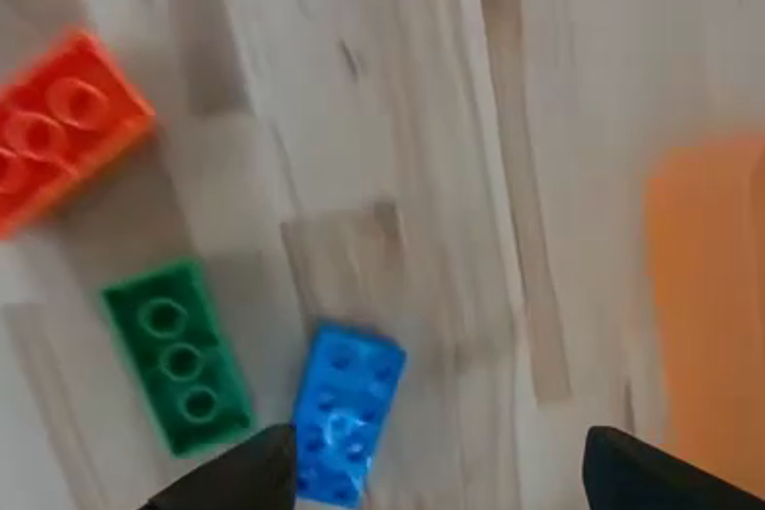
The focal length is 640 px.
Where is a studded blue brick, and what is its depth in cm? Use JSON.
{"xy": [348, 415], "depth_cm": 23.5}
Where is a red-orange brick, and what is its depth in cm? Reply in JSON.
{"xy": [36, 131], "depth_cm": 19.0}
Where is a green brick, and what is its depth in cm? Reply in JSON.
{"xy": [178, 358], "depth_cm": 21.7}
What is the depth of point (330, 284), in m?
0.240
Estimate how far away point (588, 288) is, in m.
0.263
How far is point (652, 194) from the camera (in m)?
0.259
